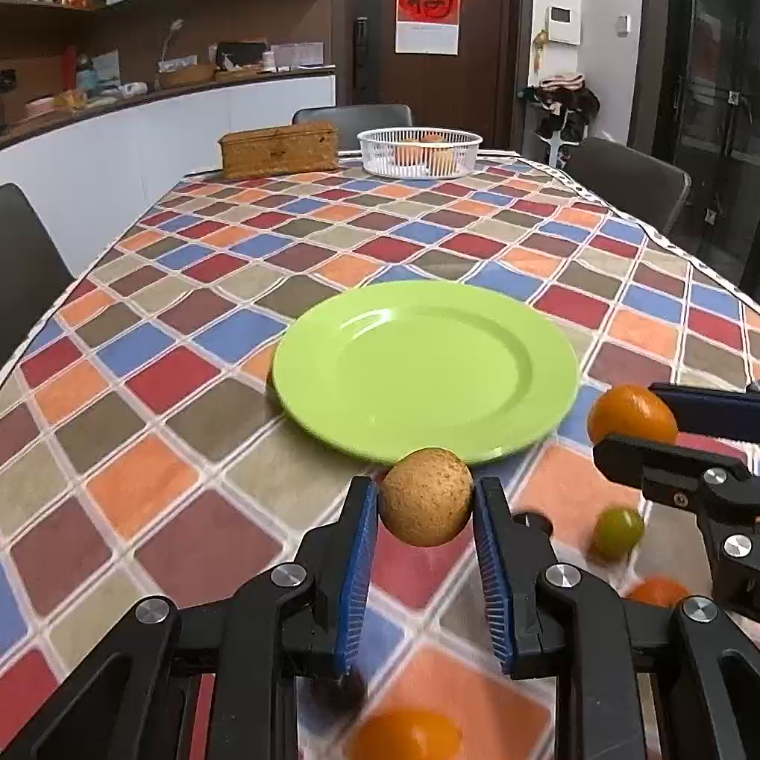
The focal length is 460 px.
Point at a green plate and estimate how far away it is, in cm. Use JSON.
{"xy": [356, 419], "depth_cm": 28.7}
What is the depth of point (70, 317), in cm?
41.2
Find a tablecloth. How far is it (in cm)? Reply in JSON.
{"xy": [192, 538], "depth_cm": 21.9}
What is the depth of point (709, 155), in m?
1.428
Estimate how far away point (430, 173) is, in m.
0.821
